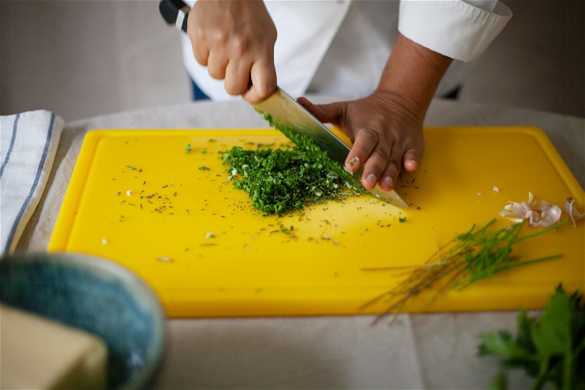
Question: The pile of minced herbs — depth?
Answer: In this image, the depth of the pile of minced herbs is roughly 30.8 inches.

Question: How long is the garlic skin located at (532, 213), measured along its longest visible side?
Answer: The real-world length of the garlic skin located at (532, 213) comes to approximately 2.1 inches.

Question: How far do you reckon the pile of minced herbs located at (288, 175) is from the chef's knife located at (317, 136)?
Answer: Measured point to point, the pile of minced herbs located at (288, 175) and the chef's knife located at (317, 136) are 1.7 inches apart.

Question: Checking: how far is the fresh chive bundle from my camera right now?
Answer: Measured from the camera, the fresh chive bundle is 27.9 inches away.

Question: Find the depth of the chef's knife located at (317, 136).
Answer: Judging by eye, the chef's knife located at (317, 136) is 30.7 inches from the camera.

